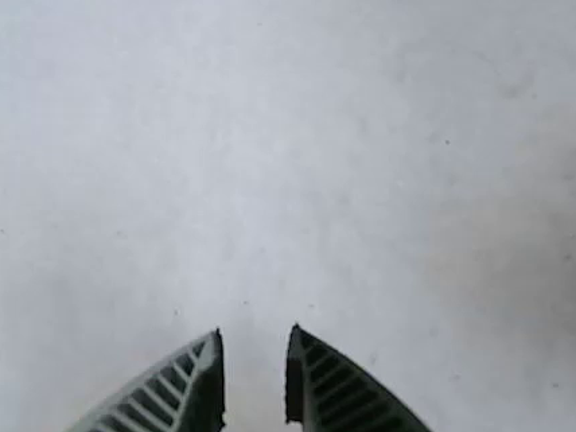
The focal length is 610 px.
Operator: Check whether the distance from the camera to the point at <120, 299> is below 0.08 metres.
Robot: Nope.
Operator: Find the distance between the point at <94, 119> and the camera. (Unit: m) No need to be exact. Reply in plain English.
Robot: Estimated at 0.21 metres.
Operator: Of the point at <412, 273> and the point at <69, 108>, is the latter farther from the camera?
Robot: Yep.
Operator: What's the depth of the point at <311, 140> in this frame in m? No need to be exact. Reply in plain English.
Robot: 0.19 metres or so.
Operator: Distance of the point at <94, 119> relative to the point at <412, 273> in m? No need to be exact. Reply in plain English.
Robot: Straight line: 0.12 metres.
